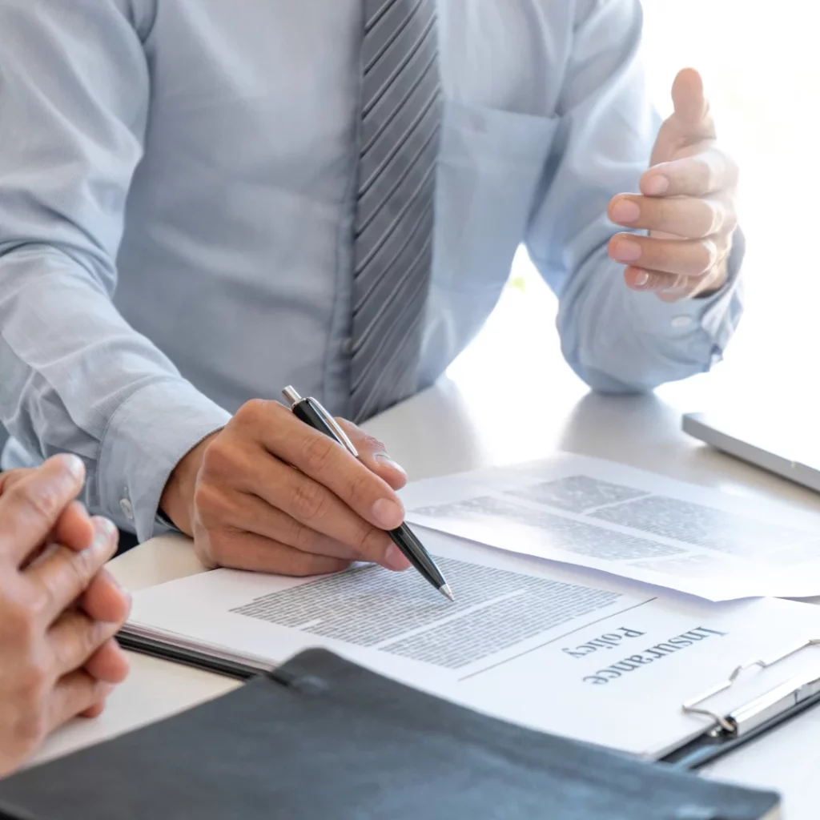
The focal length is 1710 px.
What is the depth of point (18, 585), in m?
0.66
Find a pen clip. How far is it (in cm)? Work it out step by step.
Position in the image: (334, 426)
Opposite edges: (308, 396), (357, 457)
Apparent span = sqrt((357 - 308)**2 + (457 - 396)**2) = 78 px
Physical span ~ 4.0 cm
Distance = focal length * physical span / apparent span = 1710 * 4.0 / 78 = 87.7 cm
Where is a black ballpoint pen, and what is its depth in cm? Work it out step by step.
Position in the image: (399, 534)
Opposite edges: (288, 386), (452, 600)
Apparent span = sqrt((452 - 288)**2 + (600 - 386)**2) = 270 px
Physical span ~ 12.9 cm
Distance = focal length * physical span / apparent span = 1710 * 12.9 / 270 = 81.7 cm
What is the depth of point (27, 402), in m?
1.00
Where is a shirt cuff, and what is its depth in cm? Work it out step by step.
Position in the image: (150, 450)
Opposite edges: (113, 519), (189, 383)
Apparent span = sqrt((189 - 113)**2 + (519 - 383)**2) = 156 px
Physical span ~ 8.6 cm
Distance = focal length * physical span / apparent span = 1710 * 8.6 / 156 = 94.3 cm
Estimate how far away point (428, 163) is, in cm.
119.5
